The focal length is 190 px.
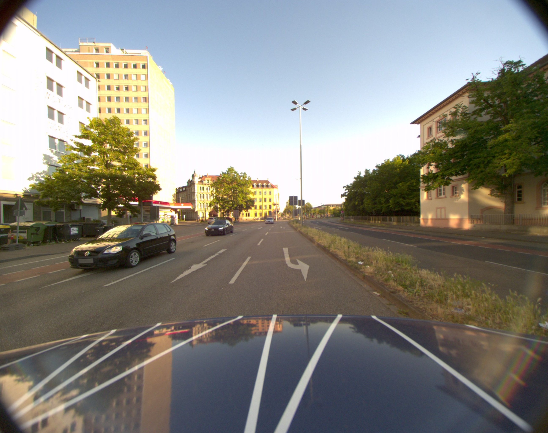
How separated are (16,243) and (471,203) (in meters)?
34.4

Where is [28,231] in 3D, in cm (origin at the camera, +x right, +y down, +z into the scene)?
(-1546, 80, 1207)

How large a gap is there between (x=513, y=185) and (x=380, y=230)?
11.5m

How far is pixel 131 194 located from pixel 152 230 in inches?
591

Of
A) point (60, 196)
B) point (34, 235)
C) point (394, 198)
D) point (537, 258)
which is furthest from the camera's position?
point (394, 198)

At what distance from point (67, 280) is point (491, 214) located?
28189mm

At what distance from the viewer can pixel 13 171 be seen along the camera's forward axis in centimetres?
1561

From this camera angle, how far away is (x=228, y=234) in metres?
18.7

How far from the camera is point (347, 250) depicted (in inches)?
290

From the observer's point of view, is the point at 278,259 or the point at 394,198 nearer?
the point at 278,259

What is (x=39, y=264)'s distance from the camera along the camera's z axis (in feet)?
27.1

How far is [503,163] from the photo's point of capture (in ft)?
39.1

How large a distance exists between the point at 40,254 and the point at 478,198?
1263 inches

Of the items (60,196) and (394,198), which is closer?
(60,196)

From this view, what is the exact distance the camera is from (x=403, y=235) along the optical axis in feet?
50.1

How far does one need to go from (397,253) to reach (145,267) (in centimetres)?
989

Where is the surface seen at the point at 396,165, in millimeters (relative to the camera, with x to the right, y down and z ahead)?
(20243, -8894, 32098)

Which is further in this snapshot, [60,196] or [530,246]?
[60,196]

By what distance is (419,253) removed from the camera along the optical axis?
26.7 ft

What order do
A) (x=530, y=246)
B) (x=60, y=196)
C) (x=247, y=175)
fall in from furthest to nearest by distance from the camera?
1. (x=247, y=175)
2. (x=60, y=196)
3. (x=530, y=246)

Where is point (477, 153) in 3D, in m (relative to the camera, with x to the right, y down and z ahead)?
(16.26, -5.24, 15.45)

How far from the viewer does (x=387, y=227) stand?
25.0m

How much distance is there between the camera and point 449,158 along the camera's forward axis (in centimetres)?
1583
